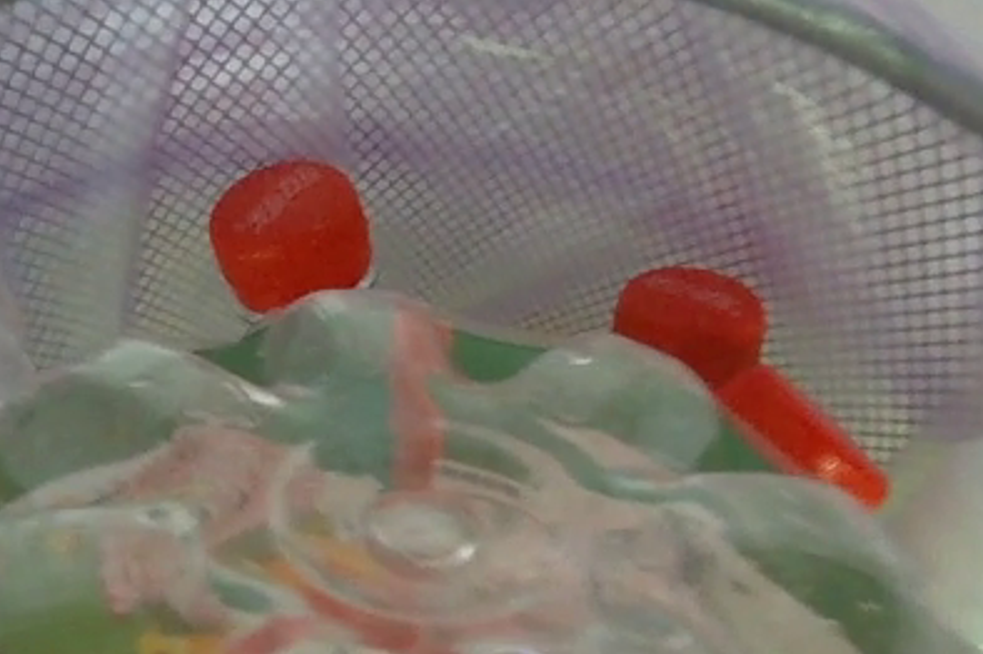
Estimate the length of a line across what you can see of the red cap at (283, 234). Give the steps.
Actual size: about 3.3 cm
Edges: (214, 254), (363, 211)
Size in pixels = sqrt((363 - 214)^2 + (254 - 211)^2) = 155 px
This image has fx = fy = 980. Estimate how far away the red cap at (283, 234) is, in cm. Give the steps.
Depth = focal length * actual size / size in pixels = 980 * 3.3 / 155 = 20.9 cm
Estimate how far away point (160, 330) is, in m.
0.219
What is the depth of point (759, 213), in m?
0.196
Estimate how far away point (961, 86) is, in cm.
16.0
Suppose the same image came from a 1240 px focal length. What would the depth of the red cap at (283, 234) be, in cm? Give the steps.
Depth = focal length * actual size / size in pixels = 1240 * 3.3 / 155 = 26.4 cm
